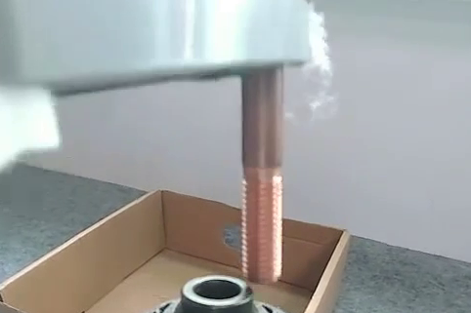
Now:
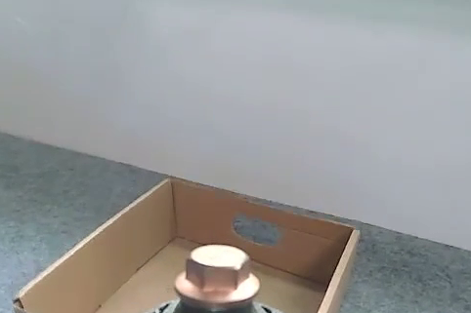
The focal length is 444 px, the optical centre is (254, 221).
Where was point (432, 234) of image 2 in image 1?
[422, 245]
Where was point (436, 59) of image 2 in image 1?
[418, 70]
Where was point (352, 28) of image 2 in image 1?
[337, 43]
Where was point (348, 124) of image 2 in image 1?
[335, 136]
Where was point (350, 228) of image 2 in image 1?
[340, 231]
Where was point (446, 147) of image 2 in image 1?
[431, 156]
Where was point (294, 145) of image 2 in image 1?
[283, 159]
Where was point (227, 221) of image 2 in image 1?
[216, 230]
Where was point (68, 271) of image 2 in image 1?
[52, 269]
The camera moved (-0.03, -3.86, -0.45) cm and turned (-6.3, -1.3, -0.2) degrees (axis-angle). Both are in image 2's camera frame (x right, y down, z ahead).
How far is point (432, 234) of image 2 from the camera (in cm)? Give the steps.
In image 1: (422, 245)
Lens distortion: small
With the camera's turn undone = (422, 245) rotated by (6.3, 1.3, 0.2) degrees = (434, 197)
Disparity in y = 197 - 234 = -37 px
Pixels from centre = 197 - 221 = -24 px
Depth = (focal length · move down - pixels from centre · move ahead) / disparity = (444 · (-3.86) - (-24) · (-0.45)) / (-37) = (-1713.84 - 10.8) / (-37) = -1724.64 / (-37) = 46.6 cm
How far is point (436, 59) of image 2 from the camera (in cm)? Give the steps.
In image 1: (418, 70)
Lens distortion: small
With the camera's turn undone = (418, 70) rotated by (6.3, 1.3, 0.2) degrees = (438, 12)
Disparity in y = 12 - 59 = -47 px
Pixels from centre = 12 - 221 = -209 px
Depth = (focal length · move down - pixels from centre · move ahead) / disparity = (444 · (-3.86) - (-209) · (-0.45)) / (-47) = (-1713.84 - 94.05) / (-47) = -1807.89 / (-47) = 38.5 cm
